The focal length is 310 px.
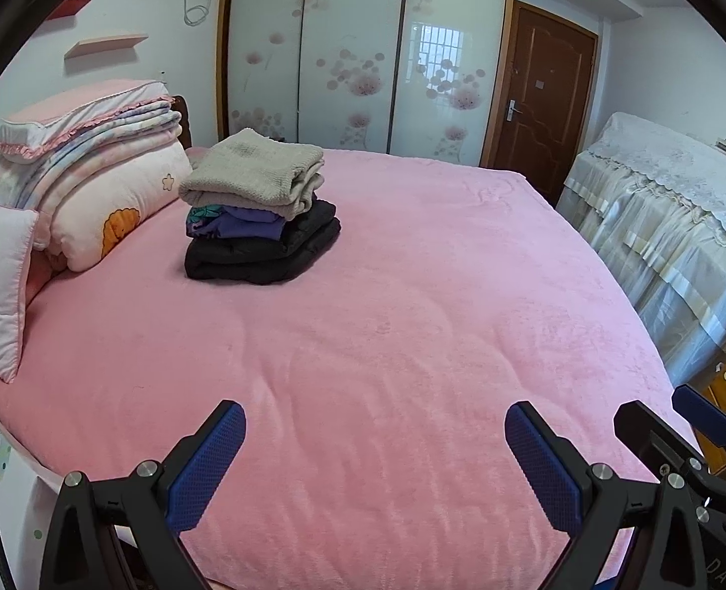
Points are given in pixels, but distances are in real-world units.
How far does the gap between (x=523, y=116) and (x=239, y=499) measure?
313.8 centimetres

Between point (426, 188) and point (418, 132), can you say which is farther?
point (418, 132)

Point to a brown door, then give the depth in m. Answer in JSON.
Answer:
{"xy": [539, 91], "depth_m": 2.028}

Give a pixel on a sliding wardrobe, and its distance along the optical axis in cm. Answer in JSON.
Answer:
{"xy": [353, 61], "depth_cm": 165.3}

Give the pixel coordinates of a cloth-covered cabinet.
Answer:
(675, 217)

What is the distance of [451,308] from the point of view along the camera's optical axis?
0.510 m

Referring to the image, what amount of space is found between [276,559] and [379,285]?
43.4cm

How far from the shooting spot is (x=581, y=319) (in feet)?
1.822

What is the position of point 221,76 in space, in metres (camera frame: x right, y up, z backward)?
(-1.044, 1.625, -1.681)

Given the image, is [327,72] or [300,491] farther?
[327,72]

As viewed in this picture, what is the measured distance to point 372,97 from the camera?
1.816 meters

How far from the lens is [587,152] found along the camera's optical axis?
4.544 feet

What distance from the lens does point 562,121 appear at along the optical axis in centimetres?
215.4

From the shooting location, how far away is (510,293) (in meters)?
0.577

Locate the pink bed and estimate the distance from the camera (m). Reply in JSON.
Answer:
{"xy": [399, 337], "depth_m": 0.438}

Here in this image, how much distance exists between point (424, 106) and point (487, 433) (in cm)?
212.7

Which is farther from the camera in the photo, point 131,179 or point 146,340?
point 131,179

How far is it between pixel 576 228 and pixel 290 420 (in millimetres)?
1634

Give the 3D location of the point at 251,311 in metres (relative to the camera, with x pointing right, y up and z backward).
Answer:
(-0.163, -0.023, -0.434)

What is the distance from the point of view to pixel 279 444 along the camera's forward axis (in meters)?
0.288

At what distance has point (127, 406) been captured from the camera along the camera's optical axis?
28.2 cm
